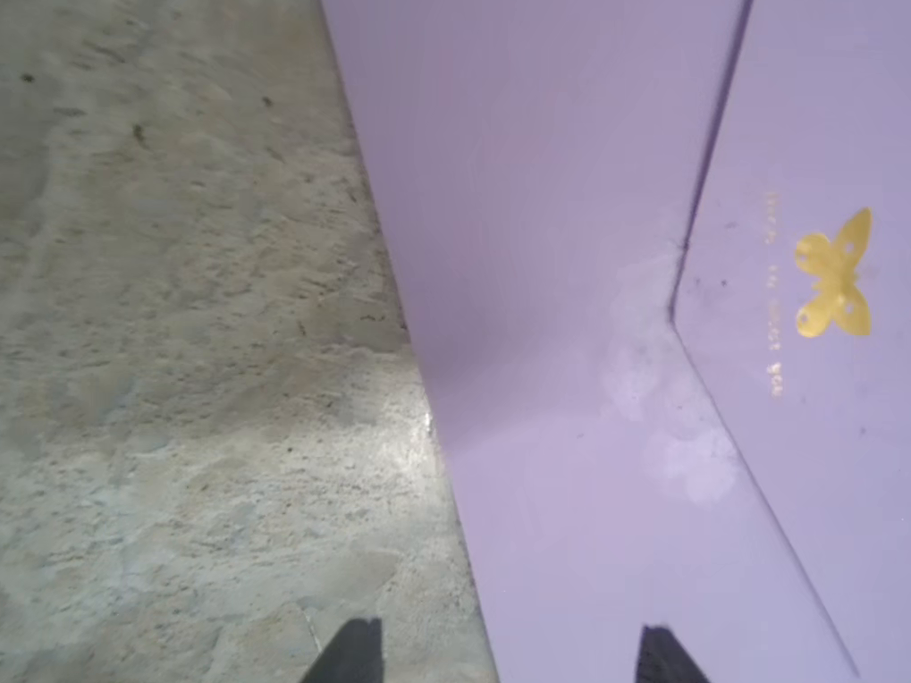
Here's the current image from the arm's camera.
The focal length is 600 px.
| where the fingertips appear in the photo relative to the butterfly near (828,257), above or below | Below. |
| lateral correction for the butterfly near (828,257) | Right. |
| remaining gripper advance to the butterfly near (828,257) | 2.3 inches. |
